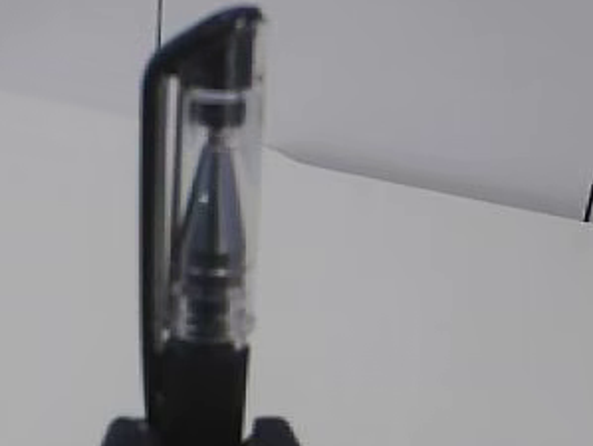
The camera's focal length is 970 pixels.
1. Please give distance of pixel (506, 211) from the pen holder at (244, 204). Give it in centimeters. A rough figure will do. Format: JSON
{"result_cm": null}
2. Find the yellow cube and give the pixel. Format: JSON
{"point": null}
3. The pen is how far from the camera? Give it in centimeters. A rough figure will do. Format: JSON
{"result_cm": 11}
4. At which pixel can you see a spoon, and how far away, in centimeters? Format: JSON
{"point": null, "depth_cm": null}
